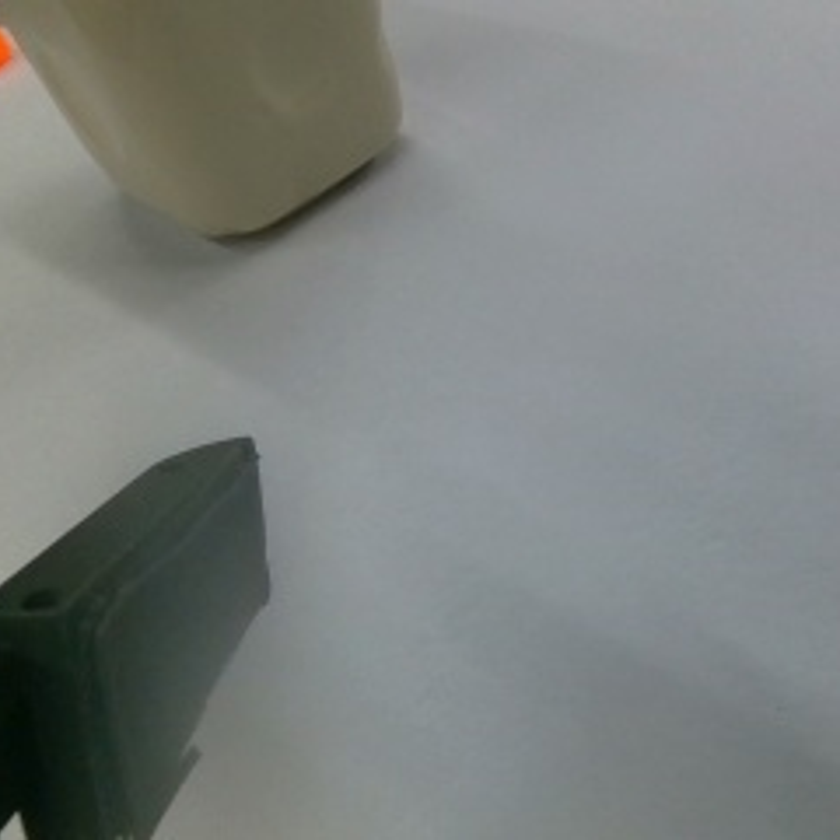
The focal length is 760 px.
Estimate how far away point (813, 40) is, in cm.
26.6
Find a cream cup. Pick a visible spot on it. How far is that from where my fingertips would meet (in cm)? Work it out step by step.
Where the fingertips would meet: pixel (587, 463), depth ≈ 11.2 cm
Cream cup: pixel (222, 106), depth ≈ 19.0 cm
Forward = object depth − fingertip depth = 19.0 − 11.2 = 7.8 cm
Right of the fingertips ≈ -8.5 cm
Down from the fingertips ≈ -8.5 cm
Distance = √(forward² + right² + down²) = √(7.8² + (-8.5)² + (-8.5)²) = 14.3 cm
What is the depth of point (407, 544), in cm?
15.4
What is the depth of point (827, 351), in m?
0.175
